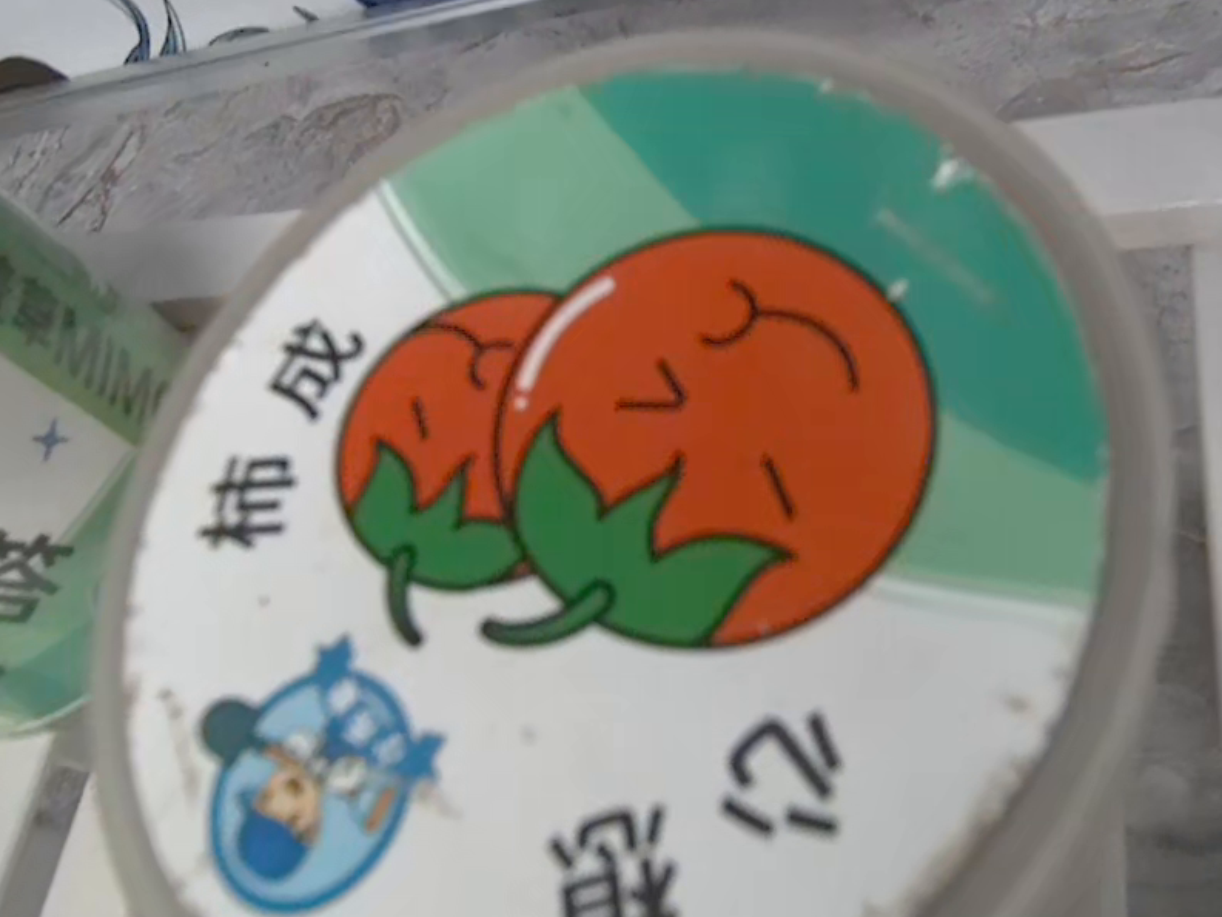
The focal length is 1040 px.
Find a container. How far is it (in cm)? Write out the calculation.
Position in the image: (643, 586)
Endpoints: (105, 589), (1167, 604)
Apparent size = sqrt((1167 - 105)**2 + (604 - 589)**2) = 1062 px
Real size ~ 9.0 cm
Distance from the camera = focal length * real size / apparent size = 1040 * 9.0 / 1062 = 8.8 cm
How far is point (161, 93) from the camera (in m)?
0.508
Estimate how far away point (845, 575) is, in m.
0.078
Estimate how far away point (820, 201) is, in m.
0.092
